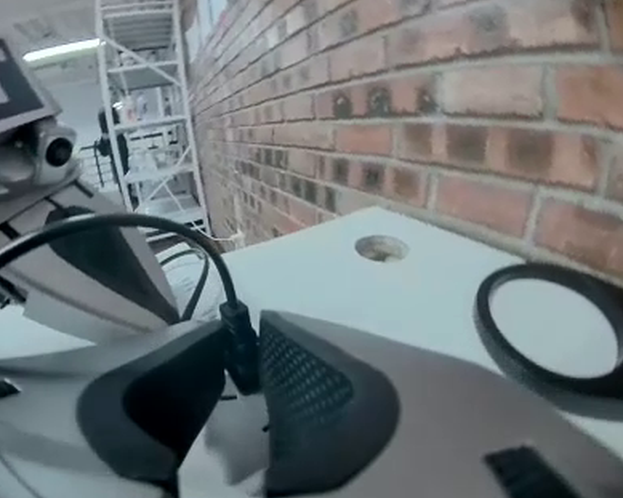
Operator: The spot at column 250, row 242 and the spot at column 266, row 249: which of them is farther from the lens?
Robot: The spot at column 250, row 242.
Operator: Between the spot at column 274, row 319 and the spot at column 450, row 305, how much farther out is the latter? No need to be exact.
Robot: 0.08 metres.
Operator: Does the camera see the spot at column 292, row 297 at a greater distance than the spot at column 333, row 141?
Robot: No.
Operator: Find the distance between the spot at column 322, row 64 and the camera. No need to be exact.
Robot: 0.35 metres.
